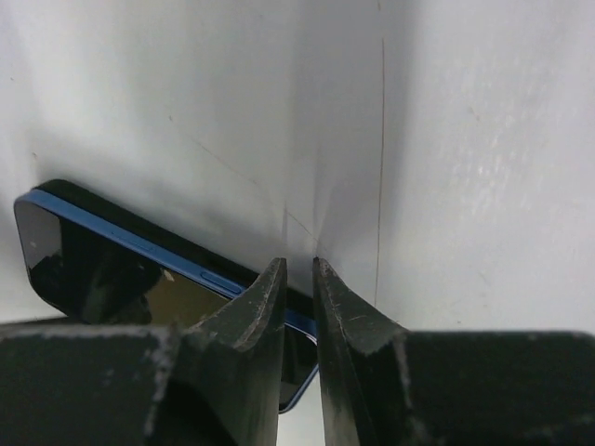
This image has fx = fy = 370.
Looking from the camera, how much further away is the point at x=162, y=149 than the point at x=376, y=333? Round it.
3 in

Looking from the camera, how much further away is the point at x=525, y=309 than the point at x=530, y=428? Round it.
4 in

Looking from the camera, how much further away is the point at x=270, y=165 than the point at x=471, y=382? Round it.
4 in

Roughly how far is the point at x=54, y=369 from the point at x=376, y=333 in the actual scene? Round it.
2 in

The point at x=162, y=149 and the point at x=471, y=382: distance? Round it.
6 in

